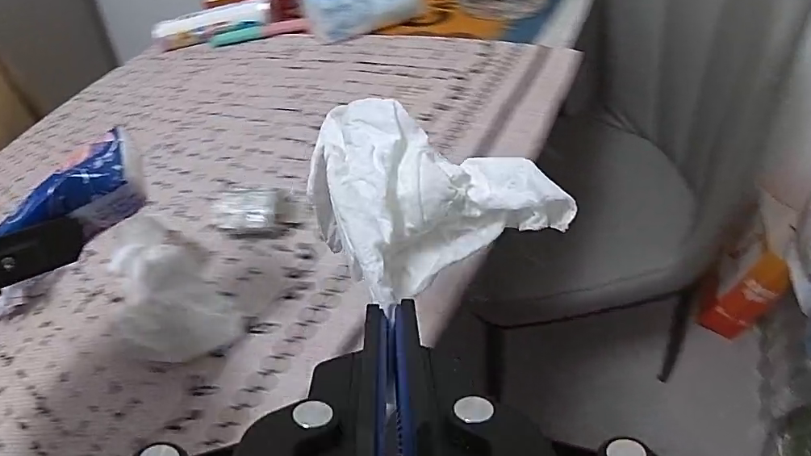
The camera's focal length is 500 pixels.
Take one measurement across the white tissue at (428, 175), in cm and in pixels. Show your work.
True size ≈ 4.8 cm
Edge pixels: (396, 101), (464, 257)
Size in the image = √((464 - 396)² + (257 - 101)²) = 170 px
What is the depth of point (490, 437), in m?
0.07
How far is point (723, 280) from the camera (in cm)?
90.3
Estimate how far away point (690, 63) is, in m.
0.68
